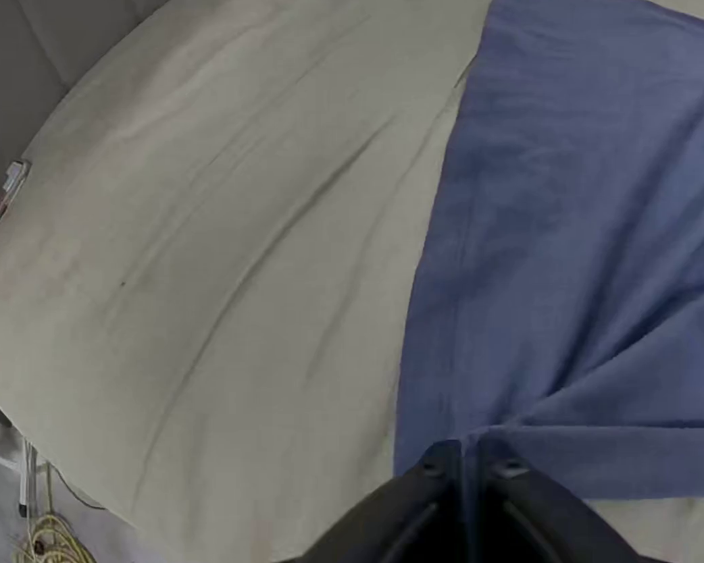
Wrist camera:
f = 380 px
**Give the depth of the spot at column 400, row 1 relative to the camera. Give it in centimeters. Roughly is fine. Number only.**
30

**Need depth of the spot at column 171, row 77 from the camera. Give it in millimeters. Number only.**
321

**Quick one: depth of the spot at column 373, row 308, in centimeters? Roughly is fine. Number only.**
17

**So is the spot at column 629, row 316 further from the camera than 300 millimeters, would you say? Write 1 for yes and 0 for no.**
0

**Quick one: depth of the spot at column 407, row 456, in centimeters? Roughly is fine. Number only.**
14

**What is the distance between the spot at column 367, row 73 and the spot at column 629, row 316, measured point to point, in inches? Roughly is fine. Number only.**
9

